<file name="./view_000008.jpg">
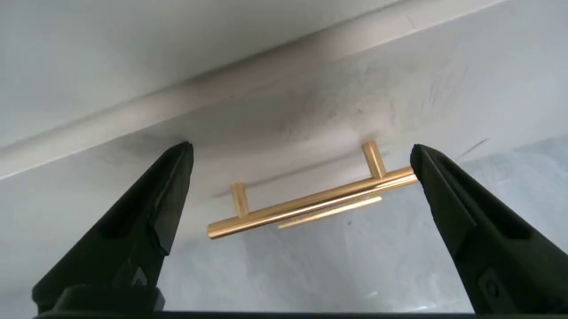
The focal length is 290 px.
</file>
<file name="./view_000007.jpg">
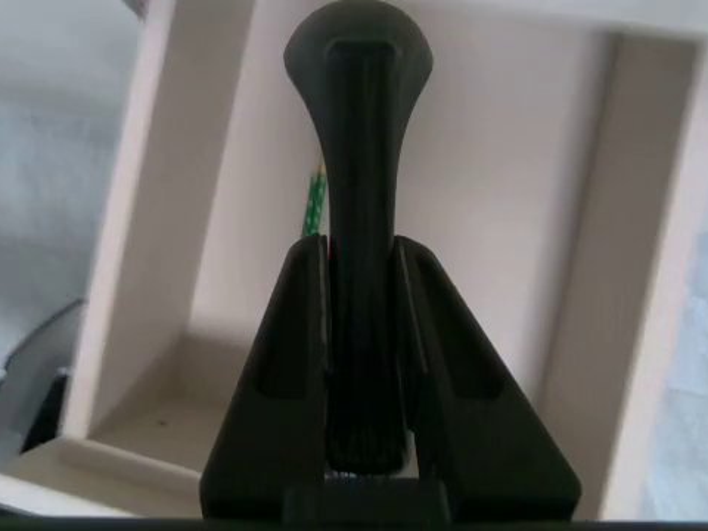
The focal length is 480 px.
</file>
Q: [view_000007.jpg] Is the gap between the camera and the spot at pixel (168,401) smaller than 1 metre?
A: yep
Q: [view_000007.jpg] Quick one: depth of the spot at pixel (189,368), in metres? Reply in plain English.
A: Its depth is about 0.449 metres.
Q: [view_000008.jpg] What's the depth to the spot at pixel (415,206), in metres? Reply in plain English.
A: Roughly 0.605 metres.
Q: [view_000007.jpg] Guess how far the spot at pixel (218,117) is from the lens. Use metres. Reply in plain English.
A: Looks like 0.413 metres.
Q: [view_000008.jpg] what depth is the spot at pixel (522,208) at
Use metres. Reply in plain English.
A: That's 0.558 metres.
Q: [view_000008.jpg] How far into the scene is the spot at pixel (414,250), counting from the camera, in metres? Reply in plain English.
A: Roughly 0.593 metres.
